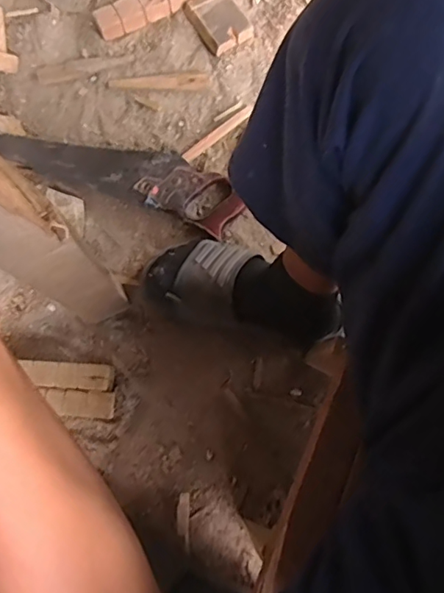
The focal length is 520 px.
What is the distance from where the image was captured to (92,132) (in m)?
0.746

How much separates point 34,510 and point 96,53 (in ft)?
2.360

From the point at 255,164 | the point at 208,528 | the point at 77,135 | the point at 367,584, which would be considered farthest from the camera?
the point at 77,135

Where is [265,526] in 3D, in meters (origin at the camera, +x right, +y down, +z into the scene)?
(0.049, 0.260, 0.611)

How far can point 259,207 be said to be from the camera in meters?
0.465

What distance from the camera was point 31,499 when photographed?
0.236 meters

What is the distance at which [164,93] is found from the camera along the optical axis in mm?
773

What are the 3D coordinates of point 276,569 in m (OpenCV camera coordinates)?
(0.048, 0.239, 0.475)

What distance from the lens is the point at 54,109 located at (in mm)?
758

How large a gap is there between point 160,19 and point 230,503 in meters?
0.694

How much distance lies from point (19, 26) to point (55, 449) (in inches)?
29.38

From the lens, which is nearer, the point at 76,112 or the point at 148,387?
the point at 148,387

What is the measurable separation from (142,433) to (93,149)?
1.259ft

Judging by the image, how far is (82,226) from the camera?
71.0 centimetres

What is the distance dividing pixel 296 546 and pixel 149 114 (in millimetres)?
597

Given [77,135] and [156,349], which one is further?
[77,135]

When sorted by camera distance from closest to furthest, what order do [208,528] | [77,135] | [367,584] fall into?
1. [367,584]
2. [208,528]
3. [77,135]

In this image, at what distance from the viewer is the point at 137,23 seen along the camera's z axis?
0.763m

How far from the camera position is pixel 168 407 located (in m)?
0.654

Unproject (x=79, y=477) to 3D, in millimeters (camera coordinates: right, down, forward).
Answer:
(-69, 87, 257)

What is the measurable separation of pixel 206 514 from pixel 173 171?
0.436 meters

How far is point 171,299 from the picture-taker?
64.5 centimetres
